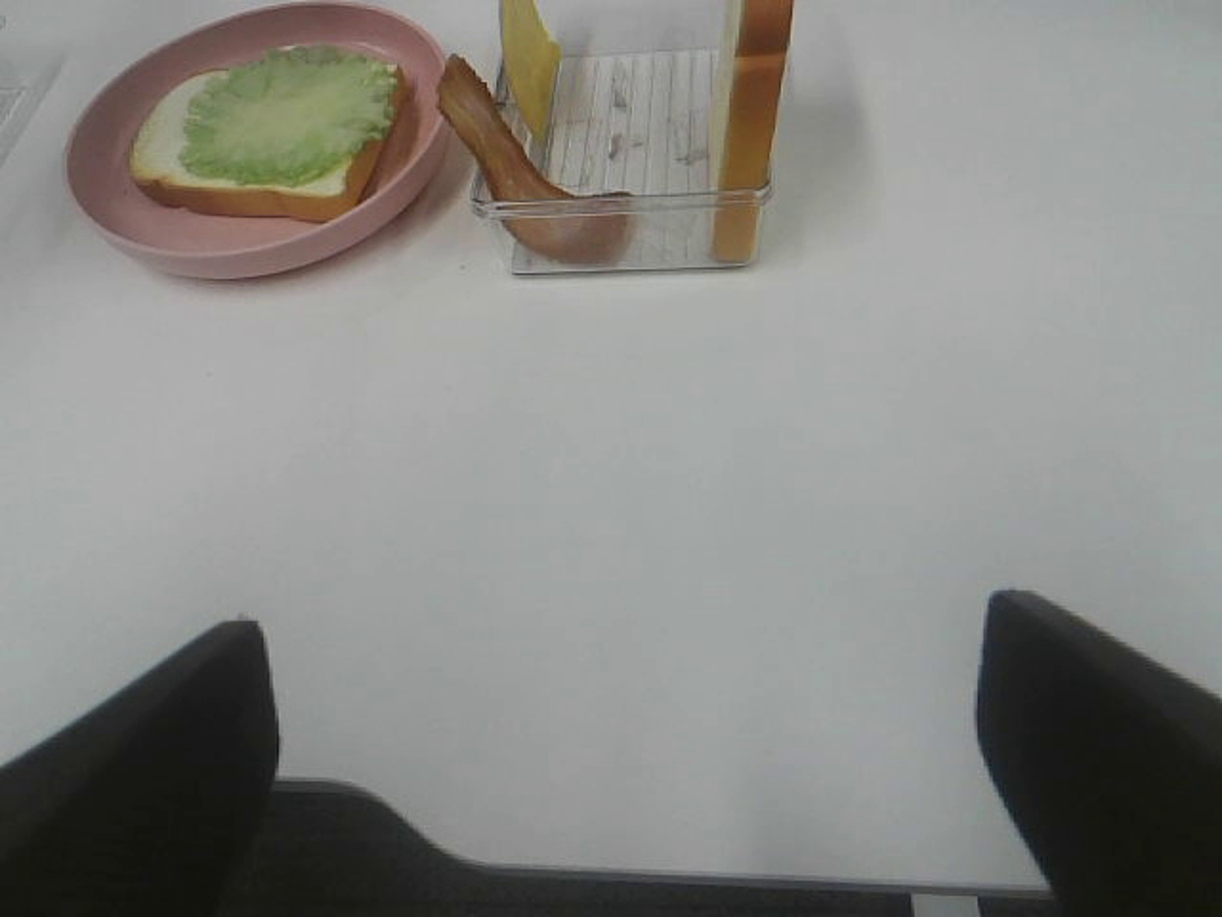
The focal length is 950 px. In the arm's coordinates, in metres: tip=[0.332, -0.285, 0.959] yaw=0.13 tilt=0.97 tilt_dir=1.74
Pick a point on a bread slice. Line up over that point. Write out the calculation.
Bread slice: pixel (753, 46)
Going straight down, the gripper lands: below the picture
Error right in the picture ~ 0.052 m
Error up in the picture ~ 0.275 m
Picture right, in the arm's axes = (cos(yaw), sin(yaw)) = (cos(0.13), sin(0.13)) = (0.992, 0.130)
Picture up, in the arm's axes = (-sin(yaw), cos(yaw)) = (-0.130, 0.992)
Move = error right * picture right + error up * picture up = 0.052 * (0.992, 0.130) + 0.275 * (-0.130, 0.992) = (0.016, 0.280) m
Target = tip + move = (0.332, -0.285) + (0.016, 0.280) = (0.348, -0.005) m
Distance to move = sqrt(0.016**2 + 0.280**2) = 0.280 m
Already lined up (within 0.02 m)? 0.280 >= 0.02, so no
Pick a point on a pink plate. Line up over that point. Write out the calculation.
Pink plate: pixel (184, 243)
Going straight down, the gripper lands: below the picture
Error right in the picture ~ -0.220 m
Error up in the picture ~ 0.311 m
Picture right, in the arm's axes = (cos(yaw), sin(yaw)) = (cos(0.13), sin(0.13)) = (0.992, 0.130)
Picture up, in the arm's axes = (-sin(yaw), cos(yaw)) = (-0.130, 0.992)
Move = error right * picture right + error up * picture up = -0.220 * (0.992, 0.130) + 0.311 * (-0.130, 0.992) = (-0.259, 0.280) m
Target = tip + move = (0.332, -0.285) + (-0.259, 0.280) = (0.073, -0.005) m
Distance to move = sqrt((-0.259)**2 + 0.280**2) = 0.381 m
Already lined up (within 0.02 m)? 0.381 >= 0.02, so no
